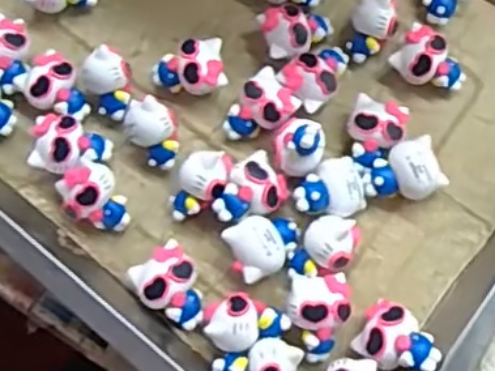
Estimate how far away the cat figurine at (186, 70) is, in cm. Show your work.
Edge pixels: (152, 73), (226, 74)
Real size: about 3.5 cm
Size in the image = sqrt((226 - 152)^2 + (74 - 73)^2) = 74 px
Focal length: about 740 px
Depth = focal length * real size / size in the image = 740 * 3.5 / 74 = 35.0 cm
